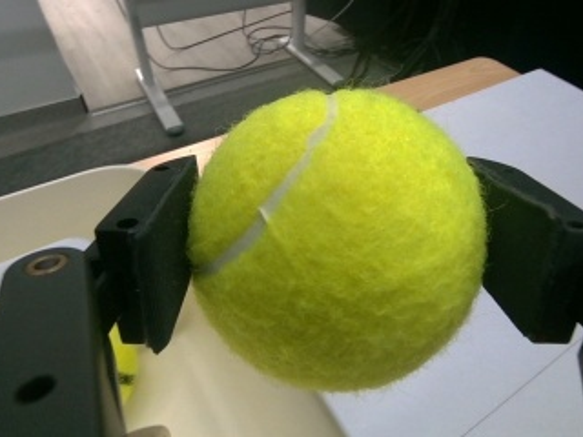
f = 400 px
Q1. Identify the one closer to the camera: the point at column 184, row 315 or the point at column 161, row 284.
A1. The point at column 161, row 284.

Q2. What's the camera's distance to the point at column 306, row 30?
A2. Around 2.289 metres.

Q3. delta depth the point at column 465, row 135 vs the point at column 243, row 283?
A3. Around 0.400 metres.

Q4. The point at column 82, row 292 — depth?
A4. Around 0.065 metres.

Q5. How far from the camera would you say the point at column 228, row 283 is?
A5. Around 0.082 metres.

